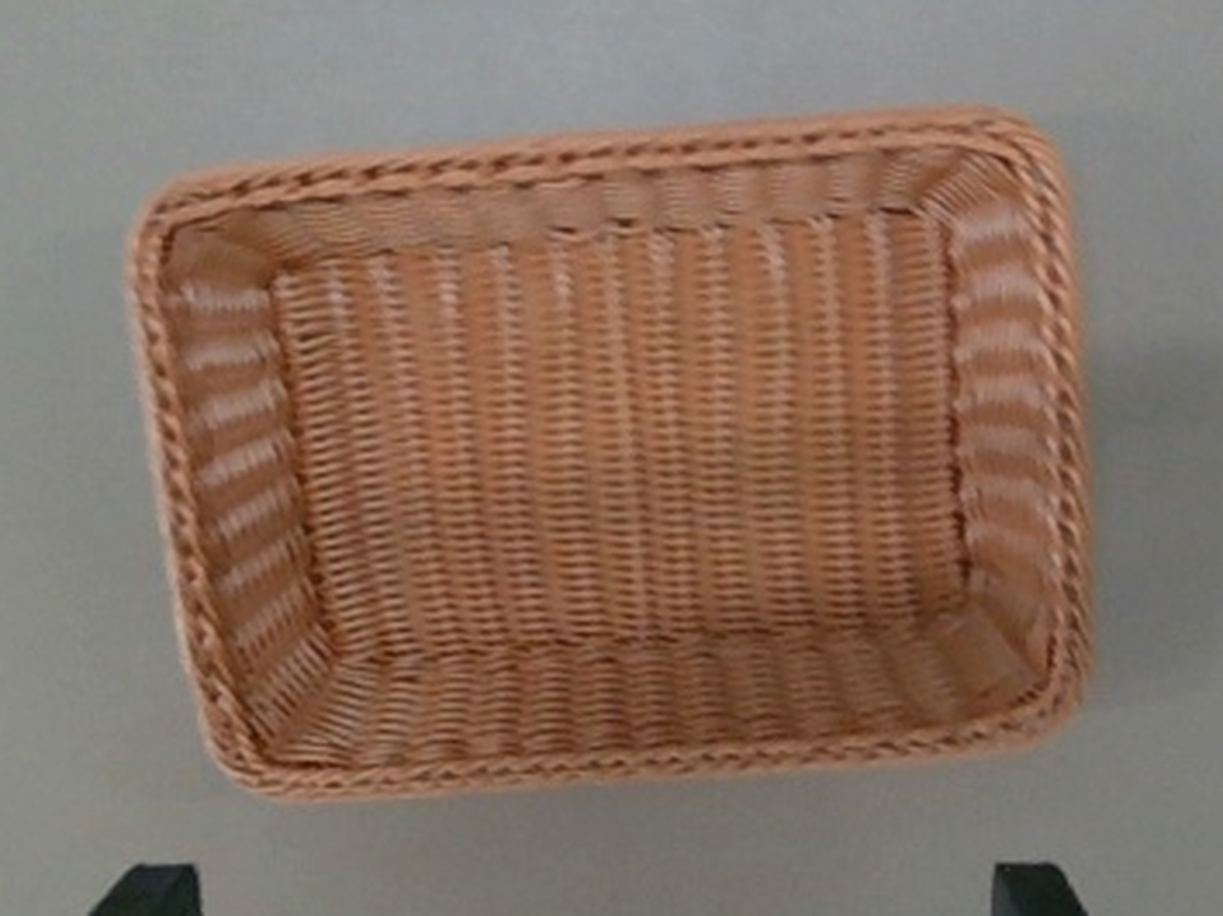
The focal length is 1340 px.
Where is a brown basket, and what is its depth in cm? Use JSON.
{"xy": [654, 451], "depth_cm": 55.0}
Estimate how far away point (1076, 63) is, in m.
0.53
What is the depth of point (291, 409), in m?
0.55
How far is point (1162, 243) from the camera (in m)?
0.54
